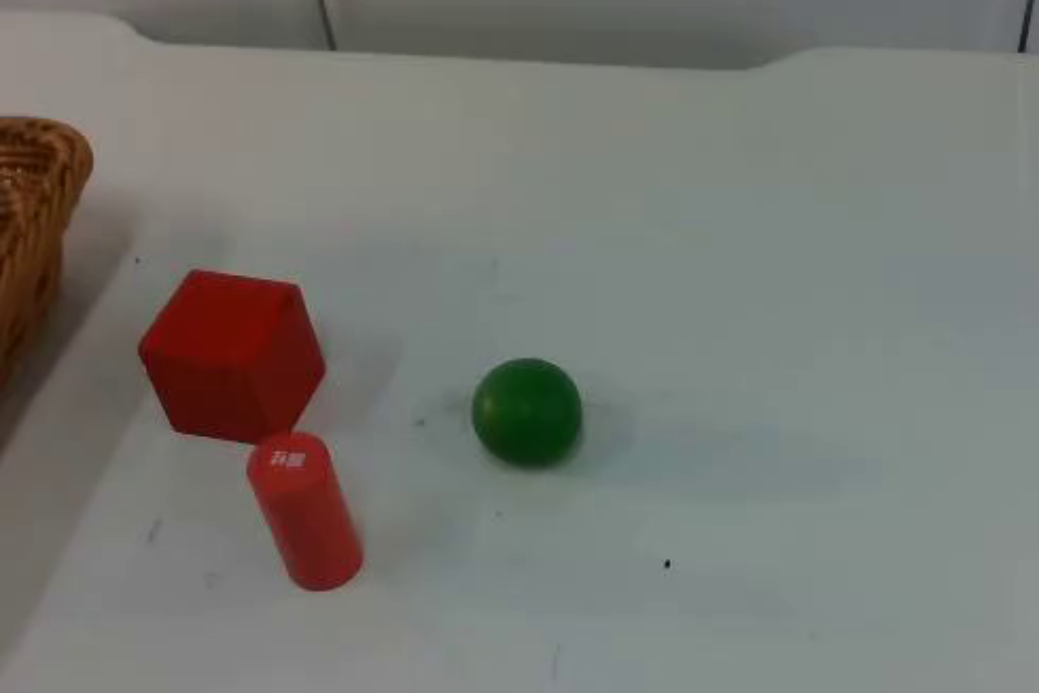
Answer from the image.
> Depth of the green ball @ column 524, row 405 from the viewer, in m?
Its depth is about 0.503 meters.
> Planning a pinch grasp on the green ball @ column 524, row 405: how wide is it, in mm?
I'd say 43 millimeters.
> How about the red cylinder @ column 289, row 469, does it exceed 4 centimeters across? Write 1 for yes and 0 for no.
0
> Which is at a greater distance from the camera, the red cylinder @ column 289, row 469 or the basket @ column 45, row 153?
The basket is the farther one.
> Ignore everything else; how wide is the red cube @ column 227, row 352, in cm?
roughly 7.5 centimeters
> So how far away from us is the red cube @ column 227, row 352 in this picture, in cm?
50.5 centimeters.
